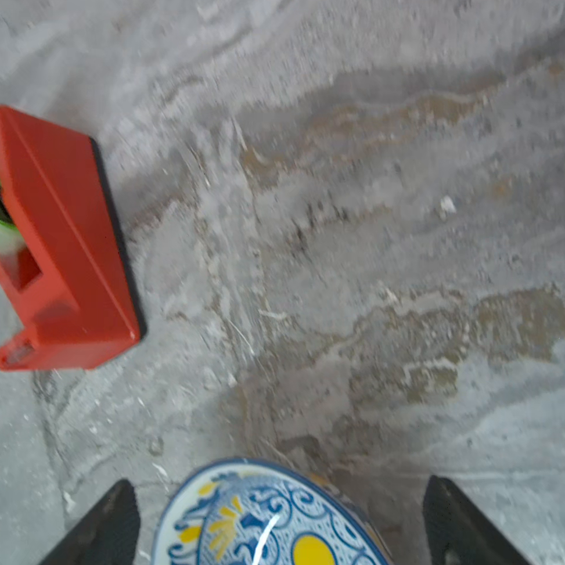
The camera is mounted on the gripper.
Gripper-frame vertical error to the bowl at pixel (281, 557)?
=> down: 11.8 cm
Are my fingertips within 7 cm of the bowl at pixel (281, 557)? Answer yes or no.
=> no
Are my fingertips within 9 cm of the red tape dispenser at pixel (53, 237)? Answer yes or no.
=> no
